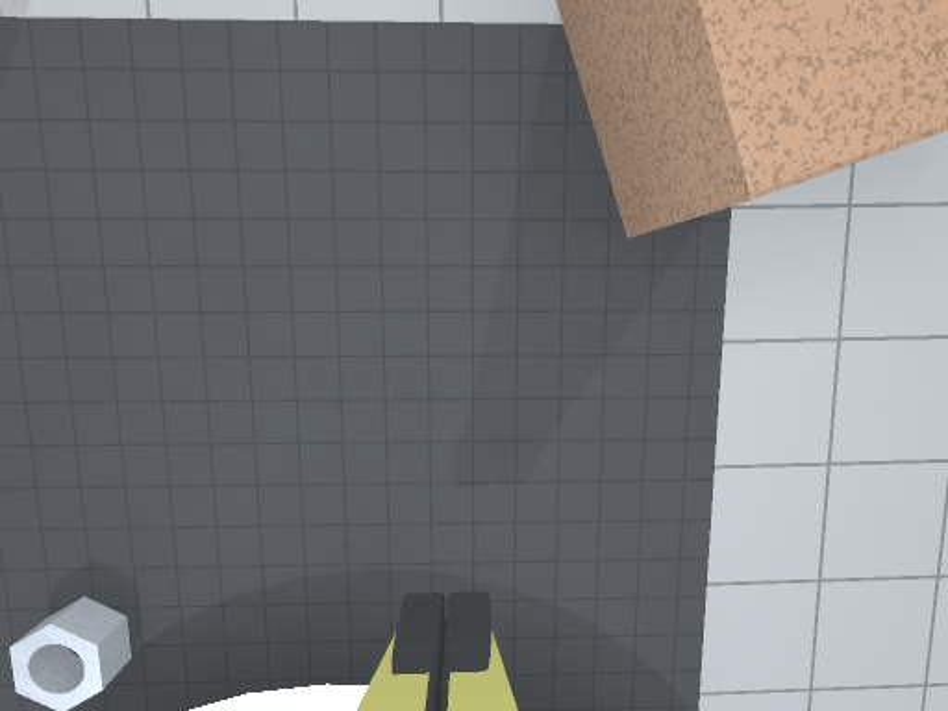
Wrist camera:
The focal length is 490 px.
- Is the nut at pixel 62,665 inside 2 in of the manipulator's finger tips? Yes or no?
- no
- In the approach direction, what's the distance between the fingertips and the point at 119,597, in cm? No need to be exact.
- 2 cm
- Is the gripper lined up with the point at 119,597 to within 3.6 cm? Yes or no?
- no
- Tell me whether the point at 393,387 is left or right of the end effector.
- left
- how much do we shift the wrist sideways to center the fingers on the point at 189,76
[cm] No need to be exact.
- 6 cm left
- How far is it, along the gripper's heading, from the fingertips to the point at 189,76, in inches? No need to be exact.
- 1 in
